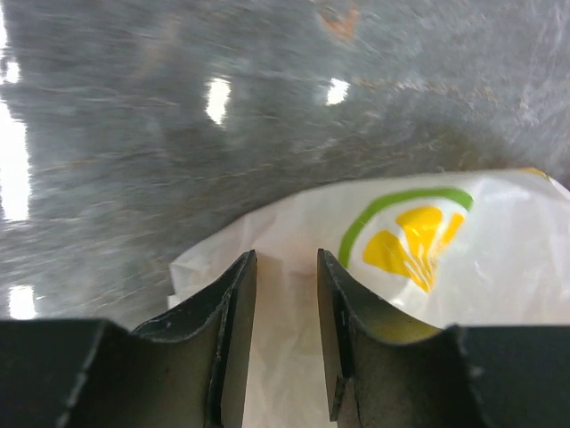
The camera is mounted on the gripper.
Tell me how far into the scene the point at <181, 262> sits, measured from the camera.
Roughly 17.6 cm.

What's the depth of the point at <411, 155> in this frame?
Close to 21.7 cm.

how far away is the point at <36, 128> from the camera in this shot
Estimated at 11.7 cm.

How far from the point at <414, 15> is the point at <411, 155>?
Straight line: 8.0 cm.

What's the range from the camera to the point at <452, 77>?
It's about 19.7 cm away.

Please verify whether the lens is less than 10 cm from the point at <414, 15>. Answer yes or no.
no

